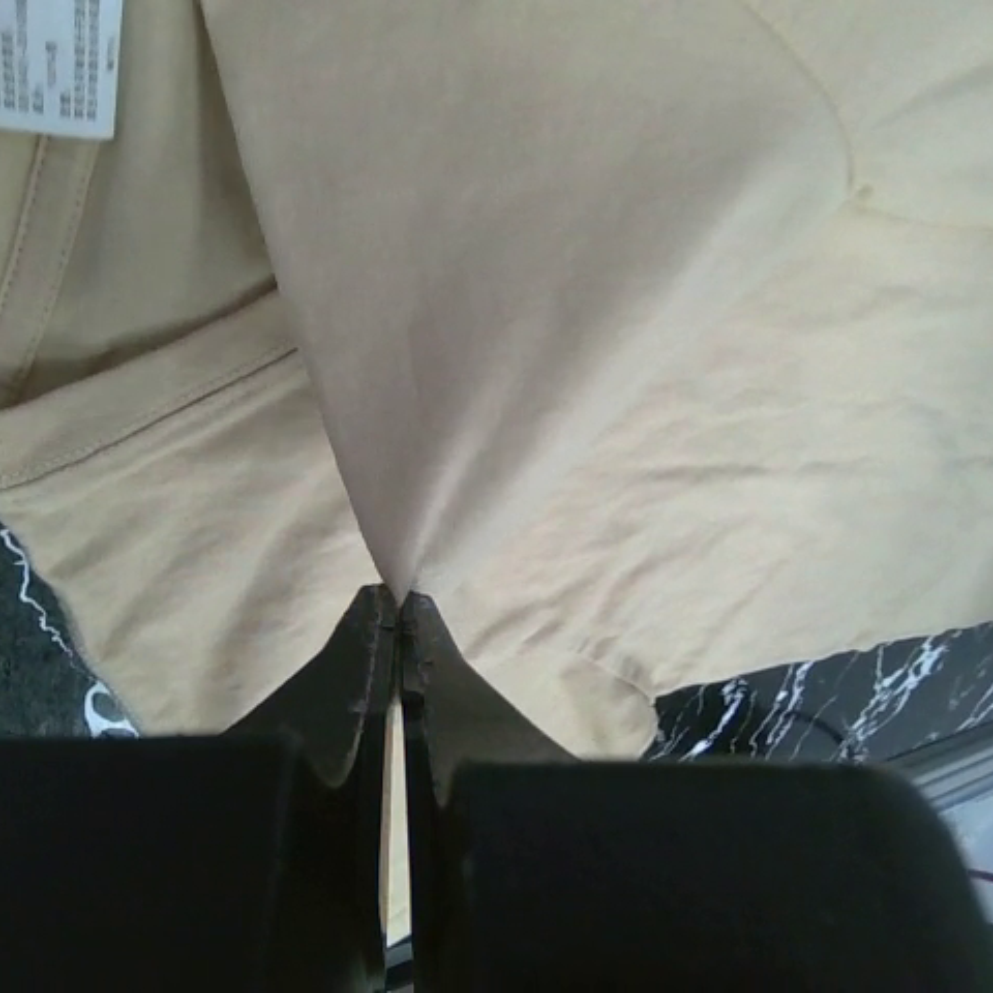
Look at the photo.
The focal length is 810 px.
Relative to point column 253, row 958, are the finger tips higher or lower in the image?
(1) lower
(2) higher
(2)
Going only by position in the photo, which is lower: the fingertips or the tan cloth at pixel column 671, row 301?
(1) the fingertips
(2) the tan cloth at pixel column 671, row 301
(1)
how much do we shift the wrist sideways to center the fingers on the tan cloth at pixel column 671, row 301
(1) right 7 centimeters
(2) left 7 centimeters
(1)
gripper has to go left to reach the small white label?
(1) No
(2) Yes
(2)
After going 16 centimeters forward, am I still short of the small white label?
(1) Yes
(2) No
(2)
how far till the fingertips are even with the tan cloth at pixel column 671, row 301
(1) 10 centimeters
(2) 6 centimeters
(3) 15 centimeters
(1)
